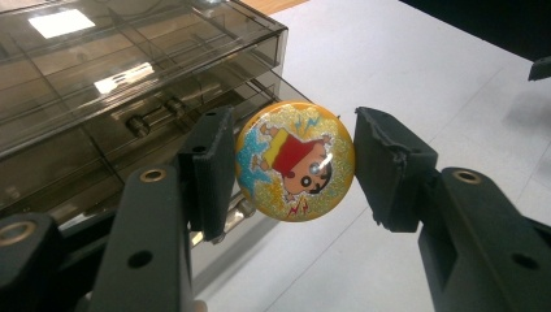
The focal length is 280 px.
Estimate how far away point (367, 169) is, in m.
0.097
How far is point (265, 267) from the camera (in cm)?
20.5
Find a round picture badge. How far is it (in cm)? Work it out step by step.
Position in the image: (293, 146)
Edge pixels: (294, 102), (294, 221)
Size in the image = 221 - 102 = 119 px
Real size ≈ 4.1 cm
Depth = focal length · real size / size in the image = 280 · 4.1 / 119 = 9.6 cm
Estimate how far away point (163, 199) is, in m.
0.067
